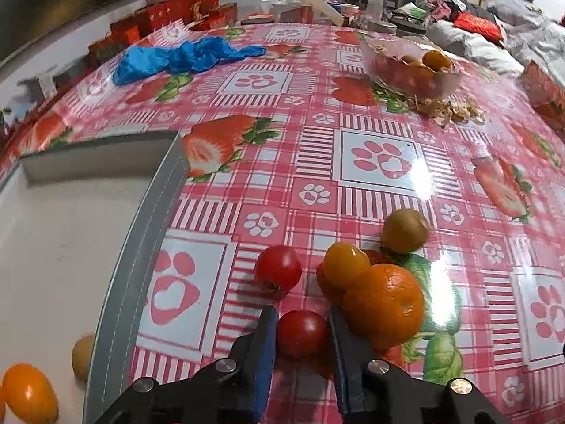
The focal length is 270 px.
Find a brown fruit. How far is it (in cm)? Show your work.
Location: (404, 232)
Edges: (400, 254), (411, 208)
Size in the image = sqrt((411 - 400)**2 + (254 - 208)**2) = 47 px
Actual size ~ 2.6 cm
Distance from the camera = focal length * actual size / size in the image = 270 * 2.6 / 47 = 14.9 cm
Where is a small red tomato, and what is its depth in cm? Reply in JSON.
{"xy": [301, 330], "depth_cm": 11.0}
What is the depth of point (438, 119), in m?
0.245
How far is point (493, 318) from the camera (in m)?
0.132
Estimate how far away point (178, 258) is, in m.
0.146
